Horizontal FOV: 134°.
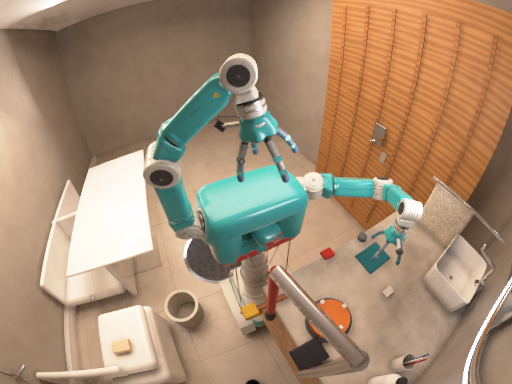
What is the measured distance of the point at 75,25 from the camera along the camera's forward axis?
1.915 m

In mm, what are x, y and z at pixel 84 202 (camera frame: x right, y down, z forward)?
(-1732, 106, 1742)

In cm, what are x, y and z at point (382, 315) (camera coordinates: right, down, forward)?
(52.2, 50.9, 69.9)

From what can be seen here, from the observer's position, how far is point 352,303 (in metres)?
0.762

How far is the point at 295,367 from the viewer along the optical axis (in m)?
0.828

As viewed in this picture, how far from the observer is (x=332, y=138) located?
216.6cm

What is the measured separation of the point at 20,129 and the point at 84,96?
6.502 ft

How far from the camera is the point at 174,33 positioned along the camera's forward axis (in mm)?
2871

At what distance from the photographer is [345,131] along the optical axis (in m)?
1.957

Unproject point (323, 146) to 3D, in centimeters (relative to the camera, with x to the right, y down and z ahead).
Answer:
(75.8, -51.1, 234.9)

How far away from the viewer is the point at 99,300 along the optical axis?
151.2cm

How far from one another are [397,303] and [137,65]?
4.333 meters

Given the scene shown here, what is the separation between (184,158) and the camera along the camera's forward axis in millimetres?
3256

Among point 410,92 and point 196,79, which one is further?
point 196,79

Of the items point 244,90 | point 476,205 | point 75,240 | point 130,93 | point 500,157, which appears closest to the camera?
point 244,90

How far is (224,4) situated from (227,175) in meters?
3.112

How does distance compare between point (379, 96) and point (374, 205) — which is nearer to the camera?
point (379, 96)

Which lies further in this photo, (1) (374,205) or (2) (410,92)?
(1) (374,205)

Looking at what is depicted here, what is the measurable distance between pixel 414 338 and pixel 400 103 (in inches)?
59.37

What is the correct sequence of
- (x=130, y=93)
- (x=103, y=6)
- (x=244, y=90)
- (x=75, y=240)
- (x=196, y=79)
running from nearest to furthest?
(x=244, y=90), (x=75, y=240), (x=103, y=6), (x=130, y=93), (x=196, y=79)

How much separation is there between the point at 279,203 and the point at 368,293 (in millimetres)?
560

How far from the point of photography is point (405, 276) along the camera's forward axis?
818 millimetres

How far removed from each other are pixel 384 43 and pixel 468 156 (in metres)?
1.006
